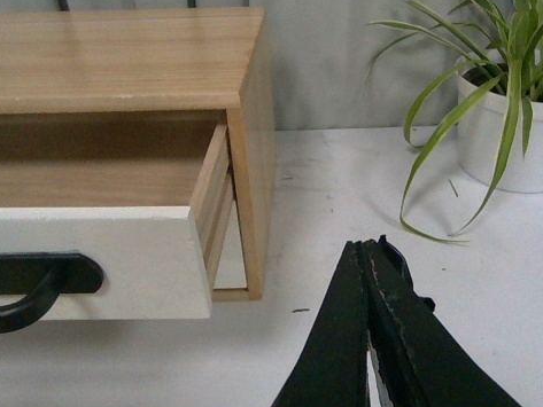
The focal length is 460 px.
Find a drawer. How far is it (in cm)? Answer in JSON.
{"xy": [86, 263], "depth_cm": 23.4}
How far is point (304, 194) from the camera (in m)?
0.581
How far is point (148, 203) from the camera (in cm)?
34.4
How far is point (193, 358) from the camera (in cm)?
38.2
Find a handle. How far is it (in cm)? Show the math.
Location: (6, 287)
Edge pixels: (19, 254), (22, 328)
Size in pixels = √((22 − 19)² + (328 − 254)²) = 74 px
True size ≈ 3.8 cm
Depth = focal length × true size ÷ size in pixels = 460 × 3.8 ÷ 74 = 23.6 cm
